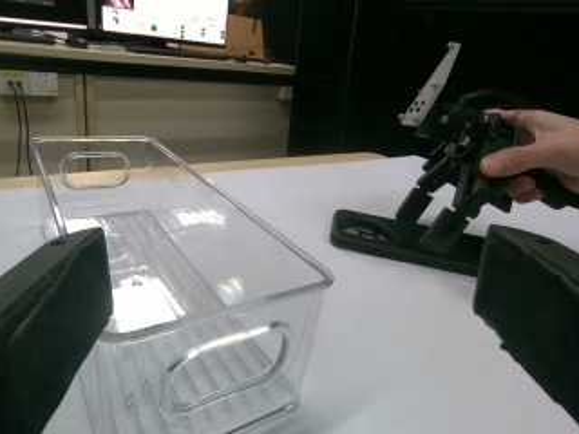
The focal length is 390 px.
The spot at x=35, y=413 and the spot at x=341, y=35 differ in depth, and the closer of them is the spot at x=35, y=413.
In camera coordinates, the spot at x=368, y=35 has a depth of 1.56m.
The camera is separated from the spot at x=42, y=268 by 0.06m.
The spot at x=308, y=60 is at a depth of 1.52m.
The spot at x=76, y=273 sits 0.07m from the camera.
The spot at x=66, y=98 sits 1.31m from the camera.
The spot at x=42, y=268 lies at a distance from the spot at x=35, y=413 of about 0.02m.
